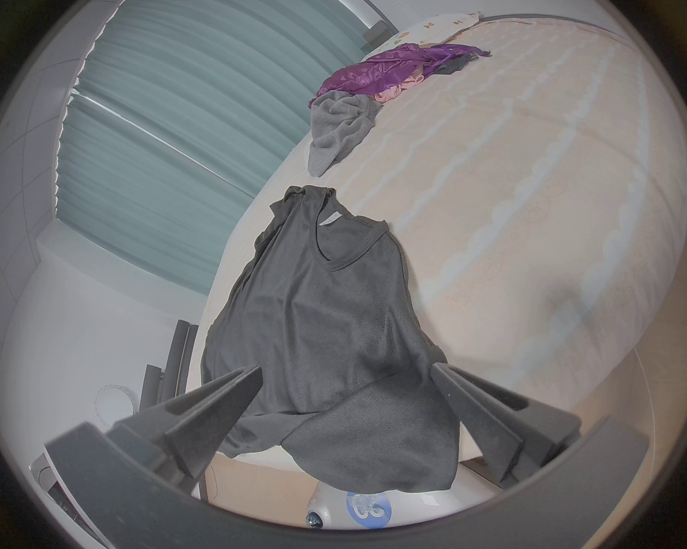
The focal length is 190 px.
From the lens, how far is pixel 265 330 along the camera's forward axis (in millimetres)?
267

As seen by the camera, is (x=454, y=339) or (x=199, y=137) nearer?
(x=454, y=339)

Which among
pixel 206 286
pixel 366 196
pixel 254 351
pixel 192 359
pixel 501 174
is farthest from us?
pixel 206 286

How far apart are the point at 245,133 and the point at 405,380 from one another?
1.772 m

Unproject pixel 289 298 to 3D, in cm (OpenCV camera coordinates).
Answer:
(-7.5, 3.3, 25.2)

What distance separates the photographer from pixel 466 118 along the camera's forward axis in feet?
0.538

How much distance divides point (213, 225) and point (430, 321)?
213.3cm

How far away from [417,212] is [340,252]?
0.317 ft

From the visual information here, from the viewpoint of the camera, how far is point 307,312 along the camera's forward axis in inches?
8.40

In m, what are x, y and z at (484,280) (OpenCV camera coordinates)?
(0.092, 0.004, 0.106)

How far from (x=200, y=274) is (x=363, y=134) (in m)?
2.539

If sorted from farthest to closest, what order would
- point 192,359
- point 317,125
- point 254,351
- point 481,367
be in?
point 192,359 → point 317,125 → point 254,351 → point 481,367

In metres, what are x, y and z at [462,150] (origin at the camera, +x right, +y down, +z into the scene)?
(0.124, -0.129, 0.154)

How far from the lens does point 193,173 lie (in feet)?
4.047

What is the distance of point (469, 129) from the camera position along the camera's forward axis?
15.6cm

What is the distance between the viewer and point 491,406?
0.045 metres

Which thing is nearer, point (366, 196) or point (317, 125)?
point (366, 196)

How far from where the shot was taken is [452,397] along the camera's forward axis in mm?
66

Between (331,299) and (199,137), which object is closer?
(331,299)

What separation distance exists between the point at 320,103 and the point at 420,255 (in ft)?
1.376

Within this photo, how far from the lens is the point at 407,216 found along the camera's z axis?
6.93 inches

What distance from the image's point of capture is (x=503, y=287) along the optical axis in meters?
0.095

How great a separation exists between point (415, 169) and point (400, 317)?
170 millimetres
